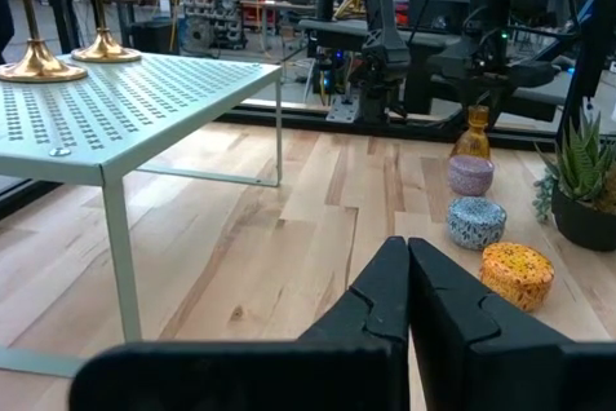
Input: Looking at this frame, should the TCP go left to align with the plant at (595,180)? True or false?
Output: False.
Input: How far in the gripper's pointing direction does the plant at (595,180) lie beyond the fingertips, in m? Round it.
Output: Around 0.32 meters forward.
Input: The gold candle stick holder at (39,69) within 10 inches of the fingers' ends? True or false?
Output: False.
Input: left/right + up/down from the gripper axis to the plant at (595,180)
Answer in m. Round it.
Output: Aligning the claw with the plant at (595,180) in the gripper's frame takes 0.23 meters right and 0.09 meters down.
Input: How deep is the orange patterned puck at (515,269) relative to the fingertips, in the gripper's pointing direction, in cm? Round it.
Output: About 22 centimeters along the axis.
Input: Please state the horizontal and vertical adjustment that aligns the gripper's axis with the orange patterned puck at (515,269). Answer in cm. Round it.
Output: It's 12 centimeters right and 14 centimeters down in the gripper's frame.
